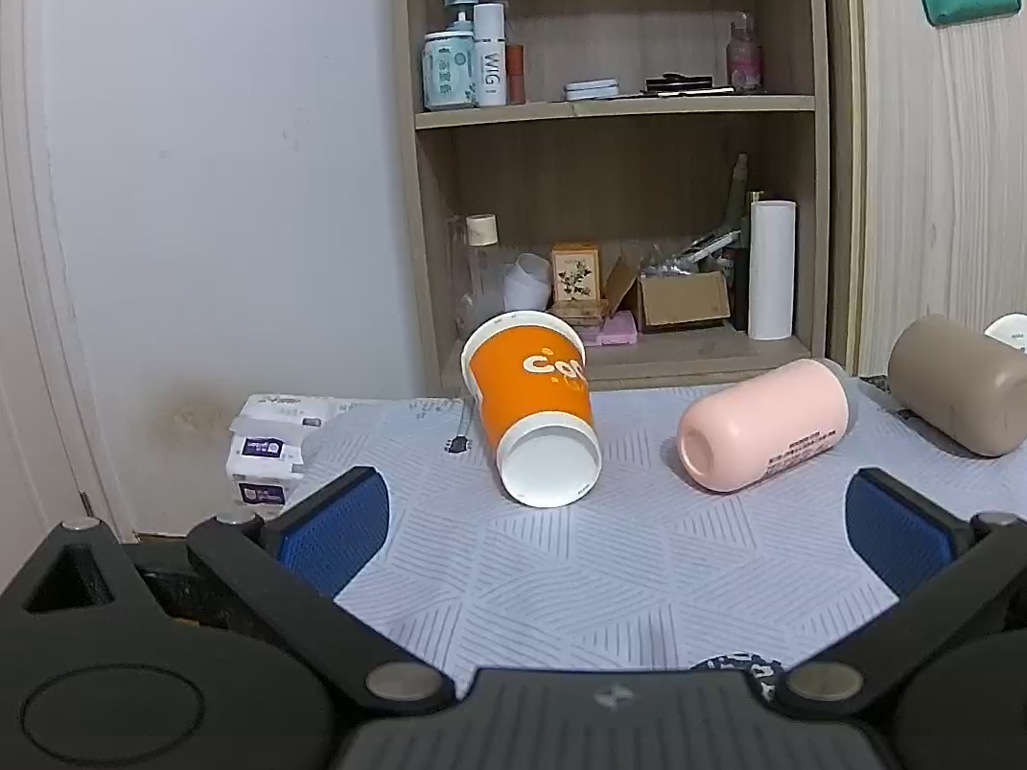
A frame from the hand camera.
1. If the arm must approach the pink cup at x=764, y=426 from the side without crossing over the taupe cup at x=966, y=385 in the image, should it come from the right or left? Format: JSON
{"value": "left"}
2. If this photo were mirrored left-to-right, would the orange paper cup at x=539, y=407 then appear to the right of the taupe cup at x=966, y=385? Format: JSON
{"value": "yes"}
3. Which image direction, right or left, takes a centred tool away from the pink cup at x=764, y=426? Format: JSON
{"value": "left"}
